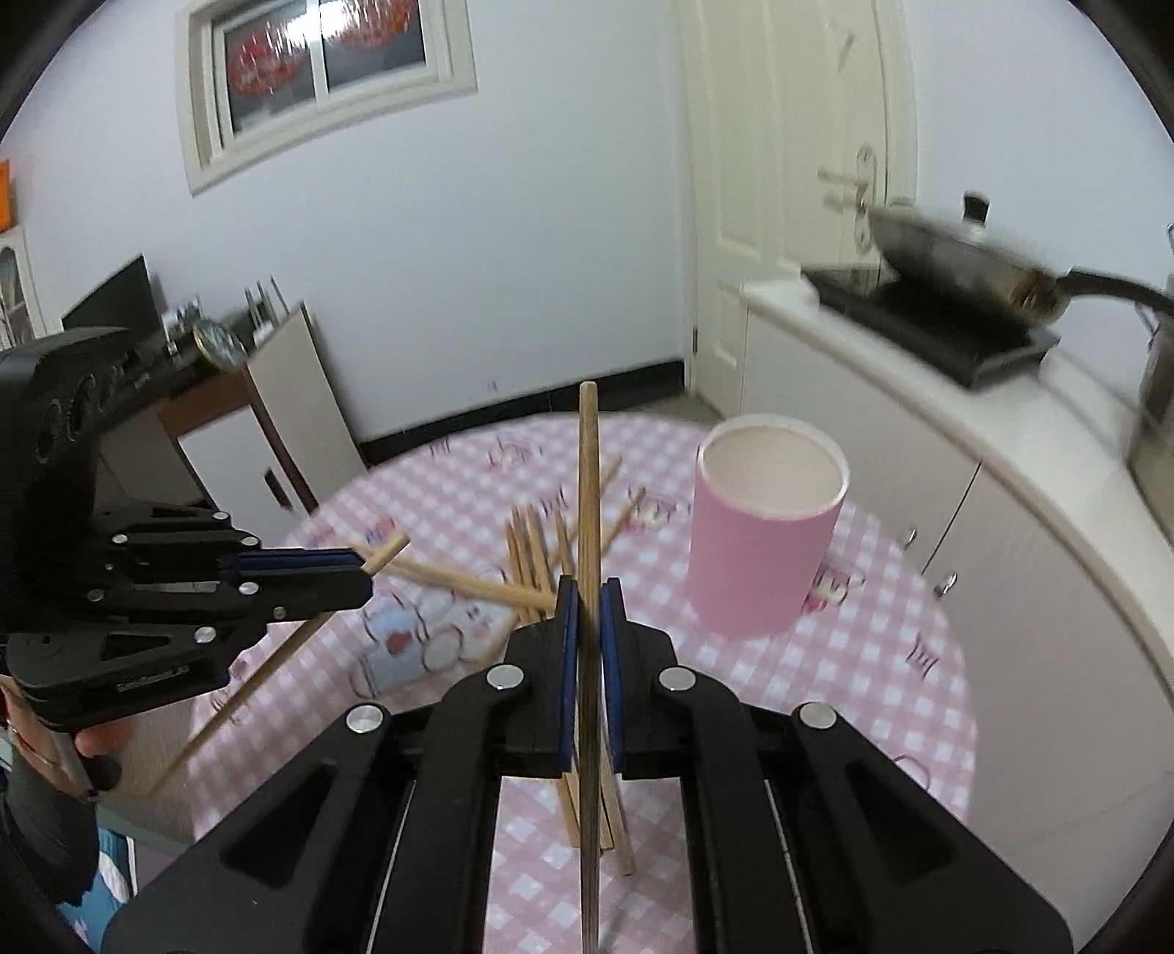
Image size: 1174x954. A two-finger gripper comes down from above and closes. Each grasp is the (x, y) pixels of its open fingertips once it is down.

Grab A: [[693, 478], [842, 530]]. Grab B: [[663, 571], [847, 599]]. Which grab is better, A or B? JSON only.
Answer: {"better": "A", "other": "slips"}

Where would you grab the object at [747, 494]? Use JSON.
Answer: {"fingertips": [[688, 487], [843, 520]]}

